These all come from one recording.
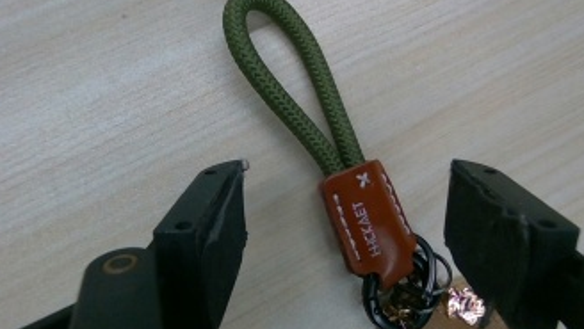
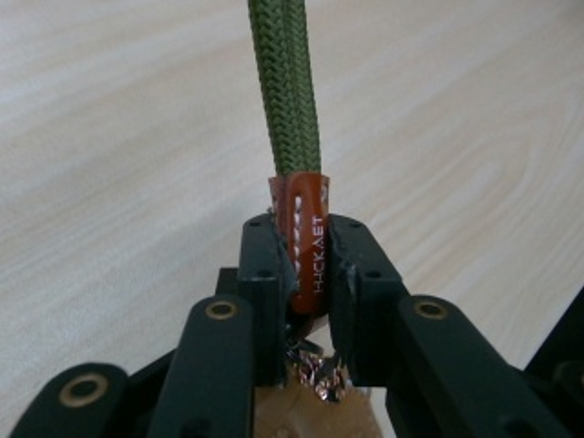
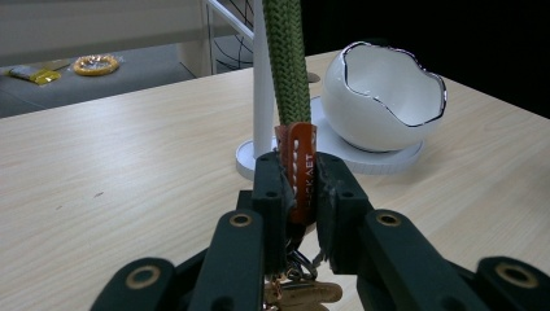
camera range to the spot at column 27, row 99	162.6 cm
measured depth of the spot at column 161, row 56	225.0 cm
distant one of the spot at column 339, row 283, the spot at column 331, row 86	The spot at column 331, row 86
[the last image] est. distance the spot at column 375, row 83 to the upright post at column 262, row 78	18.5 cm
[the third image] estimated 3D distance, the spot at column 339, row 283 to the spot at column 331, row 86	19.3 cm
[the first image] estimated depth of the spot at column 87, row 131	12.3 cm
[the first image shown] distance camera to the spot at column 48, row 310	12.1 cm
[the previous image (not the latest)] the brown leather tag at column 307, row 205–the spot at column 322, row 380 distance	4.0 cm
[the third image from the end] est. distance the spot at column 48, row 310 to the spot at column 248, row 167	7.3 cm
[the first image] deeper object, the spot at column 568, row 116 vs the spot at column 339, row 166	The spot at column 568, row 116
